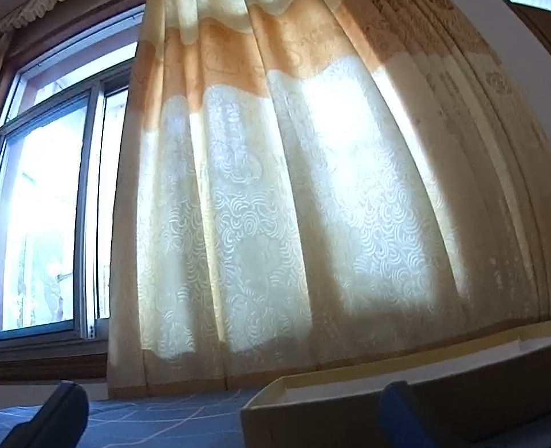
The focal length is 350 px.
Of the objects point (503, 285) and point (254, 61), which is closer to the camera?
point (503, 285)

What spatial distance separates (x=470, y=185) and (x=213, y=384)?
68.2 centimetres

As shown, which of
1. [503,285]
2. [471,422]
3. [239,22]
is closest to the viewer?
[471,422]

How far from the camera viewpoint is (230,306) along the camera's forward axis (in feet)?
2.203

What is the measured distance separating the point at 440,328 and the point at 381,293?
0.469 feet

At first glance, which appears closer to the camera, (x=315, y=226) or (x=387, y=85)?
(x=315, y=226)

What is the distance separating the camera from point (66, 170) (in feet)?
3.412

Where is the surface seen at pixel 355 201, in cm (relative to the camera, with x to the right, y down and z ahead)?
(16.4, -4.9, 71.0)

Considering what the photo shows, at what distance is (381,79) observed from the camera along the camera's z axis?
82.7 cm

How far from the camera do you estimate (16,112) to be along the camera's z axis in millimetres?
1357

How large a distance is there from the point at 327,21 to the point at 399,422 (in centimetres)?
101.6

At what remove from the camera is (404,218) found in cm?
68.1

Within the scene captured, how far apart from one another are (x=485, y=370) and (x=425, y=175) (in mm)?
663

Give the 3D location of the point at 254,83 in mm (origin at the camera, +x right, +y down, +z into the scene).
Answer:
(-47, -372, 875)

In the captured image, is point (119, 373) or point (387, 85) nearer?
point (119, 373)

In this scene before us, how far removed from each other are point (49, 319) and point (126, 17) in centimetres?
137.9

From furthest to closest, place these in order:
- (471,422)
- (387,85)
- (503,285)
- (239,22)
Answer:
(239,22), (387,85), (503,285), (471,422)

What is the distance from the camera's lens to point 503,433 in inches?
4.13

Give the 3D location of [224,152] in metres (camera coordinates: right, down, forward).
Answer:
(-0.112, -0.164, 0.778)

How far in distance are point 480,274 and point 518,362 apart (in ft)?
1.972

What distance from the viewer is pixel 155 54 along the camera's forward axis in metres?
0.945

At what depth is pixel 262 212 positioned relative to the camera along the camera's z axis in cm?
72.2

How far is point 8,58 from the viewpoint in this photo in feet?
4.345
